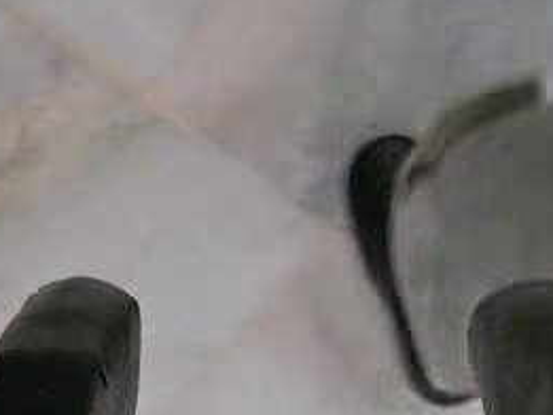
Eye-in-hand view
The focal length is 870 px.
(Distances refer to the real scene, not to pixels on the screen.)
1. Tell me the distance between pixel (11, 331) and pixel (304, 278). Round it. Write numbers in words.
Fifty-four centimetres.
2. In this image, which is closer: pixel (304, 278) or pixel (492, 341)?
Pixel (492, 341).
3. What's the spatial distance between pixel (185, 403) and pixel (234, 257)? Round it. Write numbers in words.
Eleven centimetres.
